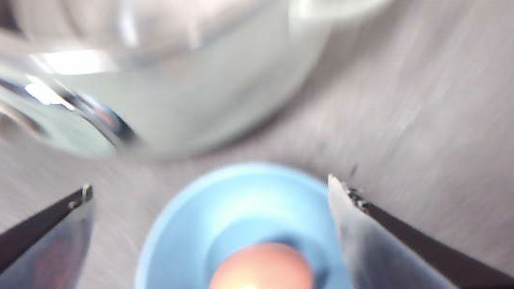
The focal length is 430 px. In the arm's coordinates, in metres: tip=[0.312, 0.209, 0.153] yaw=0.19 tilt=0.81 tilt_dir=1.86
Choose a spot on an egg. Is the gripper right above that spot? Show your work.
Egg: at (261, 279)
Spot straight below the gripper: (235, 250)
Error right in the picture ≈ 0.014 m
Error up in the picture ≈ -0.016 m
Picture right, in the arm's axes = (cos(yaw), sin(yaw)) = (cos(0.19), sin(0.19)) = (0.982, 0.189)
Picture up, in the arm's axes = (-sin(yaw), cos(yaw)) = (-0.189, 0.982)
Move = error right × picture right + error up × picture up = 0.014 × (0.982, 0.189) + (-0.016) × (-0.189, 0.982) = (0.017, -0.013) m
New position = tip + move = (0.312, 0.209) + (0.017, -0.013) = (0.329, 0.196) m
Distance to move = √(0.017² + (-0.013)²) = 0.021 m
Lined up (within 0.02 m)? 0.021 ≥ 0.02, so no
